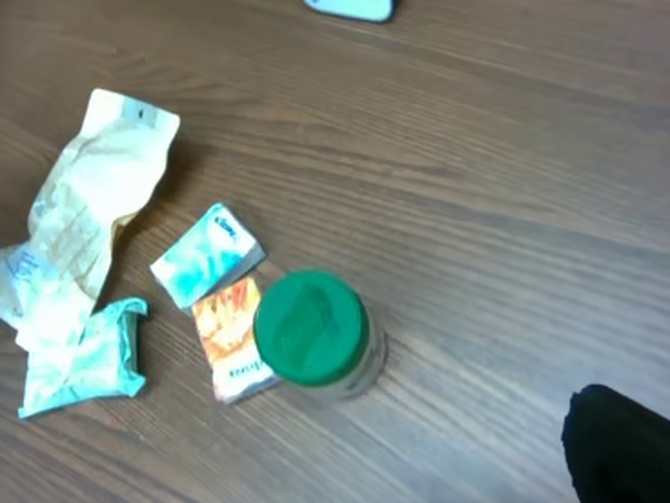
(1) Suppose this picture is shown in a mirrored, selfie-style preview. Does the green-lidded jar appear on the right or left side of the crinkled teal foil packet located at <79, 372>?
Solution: left
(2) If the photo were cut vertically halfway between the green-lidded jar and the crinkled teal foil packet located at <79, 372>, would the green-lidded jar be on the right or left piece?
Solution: right
